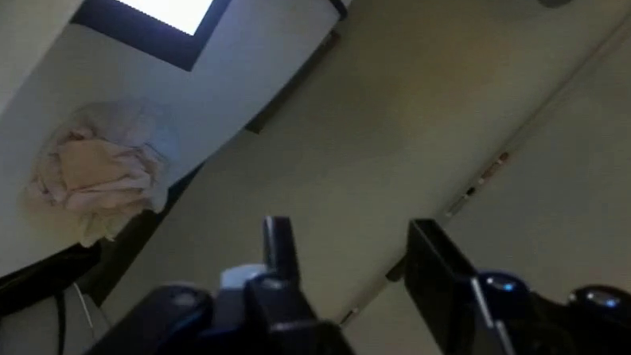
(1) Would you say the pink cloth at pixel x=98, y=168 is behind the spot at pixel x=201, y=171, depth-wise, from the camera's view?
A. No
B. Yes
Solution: A.
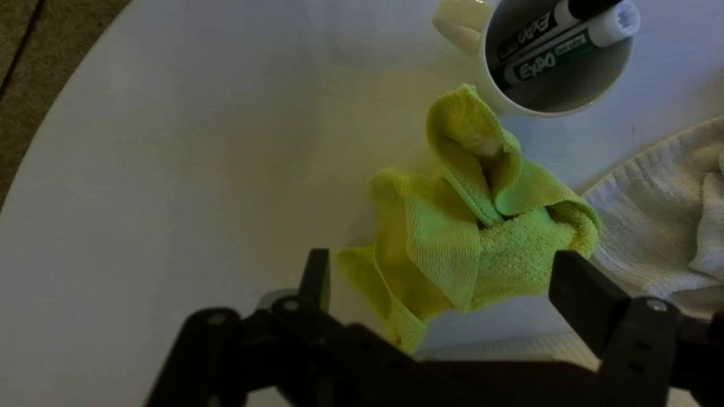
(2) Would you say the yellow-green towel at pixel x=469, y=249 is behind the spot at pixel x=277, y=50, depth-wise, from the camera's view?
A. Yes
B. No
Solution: B.
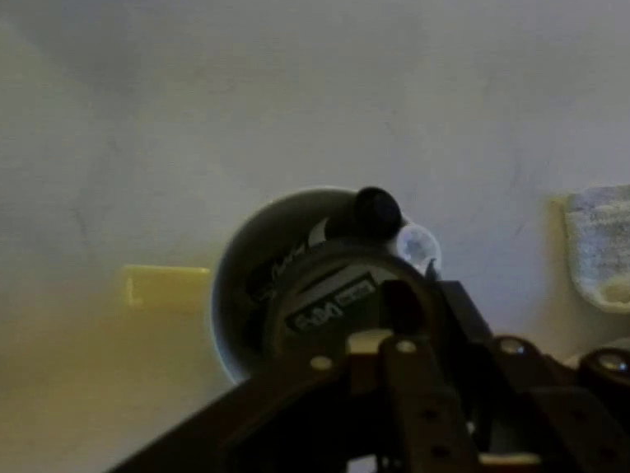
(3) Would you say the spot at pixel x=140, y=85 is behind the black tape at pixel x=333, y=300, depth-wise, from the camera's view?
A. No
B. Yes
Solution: B.
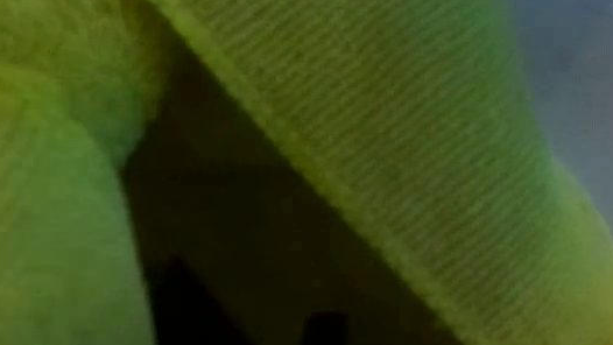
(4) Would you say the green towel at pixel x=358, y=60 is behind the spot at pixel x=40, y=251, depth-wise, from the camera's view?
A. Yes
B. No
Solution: A.
